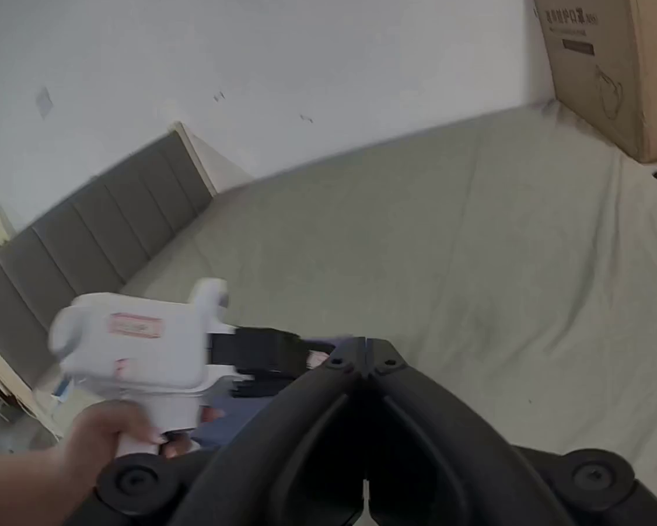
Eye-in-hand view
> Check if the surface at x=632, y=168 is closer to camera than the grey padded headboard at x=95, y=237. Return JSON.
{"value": true}
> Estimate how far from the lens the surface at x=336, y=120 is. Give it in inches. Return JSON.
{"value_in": 46.1}
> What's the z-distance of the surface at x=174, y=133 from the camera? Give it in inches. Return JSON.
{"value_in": 51.7}
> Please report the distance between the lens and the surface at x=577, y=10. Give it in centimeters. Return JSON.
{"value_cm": 46.2}
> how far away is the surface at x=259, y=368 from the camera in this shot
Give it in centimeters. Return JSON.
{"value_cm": 22.9}
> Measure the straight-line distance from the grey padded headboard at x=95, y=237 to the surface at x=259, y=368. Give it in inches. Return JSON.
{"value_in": 40.5}
